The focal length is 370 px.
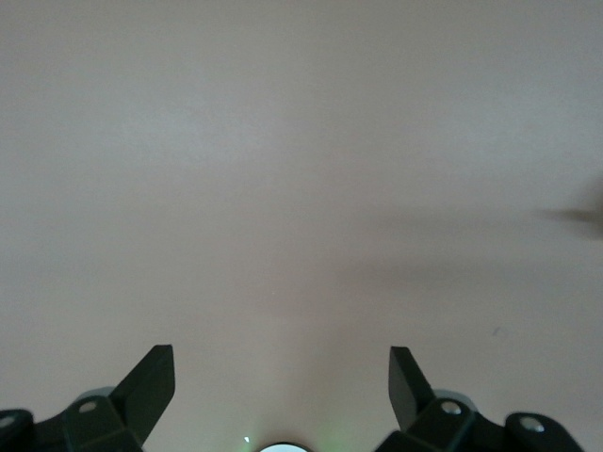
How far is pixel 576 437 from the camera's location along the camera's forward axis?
0.699m

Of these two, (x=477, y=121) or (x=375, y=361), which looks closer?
(x=477, y=121)

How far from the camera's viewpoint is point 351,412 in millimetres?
701

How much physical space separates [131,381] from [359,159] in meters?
0.545

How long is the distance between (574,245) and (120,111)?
817mm

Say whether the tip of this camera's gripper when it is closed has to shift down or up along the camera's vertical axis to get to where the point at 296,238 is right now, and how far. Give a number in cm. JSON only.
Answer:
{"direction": "up", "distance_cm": 4.7}

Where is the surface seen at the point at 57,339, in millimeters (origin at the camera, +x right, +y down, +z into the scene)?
(-466, 207, 684)

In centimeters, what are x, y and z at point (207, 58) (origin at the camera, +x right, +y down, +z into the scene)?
(-15.8, -28.0, 59.3)

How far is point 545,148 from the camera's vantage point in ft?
1.995

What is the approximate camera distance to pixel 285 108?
1.984 feet

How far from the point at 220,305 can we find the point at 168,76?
0.404 meters

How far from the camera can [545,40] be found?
0.579 meters

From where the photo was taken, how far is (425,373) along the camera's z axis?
68.3 cm

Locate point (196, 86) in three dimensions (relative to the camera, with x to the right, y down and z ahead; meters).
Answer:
(-0.178, -0.238, 0.600)

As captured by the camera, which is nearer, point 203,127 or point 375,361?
point 203,127

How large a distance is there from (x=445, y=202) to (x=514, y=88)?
0.214 metres

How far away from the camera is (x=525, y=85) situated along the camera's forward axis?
59.1 cm

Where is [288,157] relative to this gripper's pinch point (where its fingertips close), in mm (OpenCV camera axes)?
(-16, -185, 454)

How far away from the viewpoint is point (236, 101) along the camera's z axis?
604 mm

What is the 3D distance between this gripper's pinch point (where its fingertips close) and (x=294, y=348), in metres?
0.540

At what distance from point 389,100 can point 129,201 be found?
1.564 feet

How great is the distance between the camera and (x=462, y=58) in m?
0.586

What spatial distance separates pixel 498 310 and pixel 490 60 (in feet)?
1.409

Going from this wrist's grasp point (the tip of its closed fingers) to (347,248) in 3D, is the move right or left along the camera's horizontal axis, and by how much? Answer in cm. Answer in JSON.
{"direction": "right", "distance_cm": 8.6}

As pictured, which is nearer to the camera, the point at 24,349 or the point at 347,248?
the point at 347,248
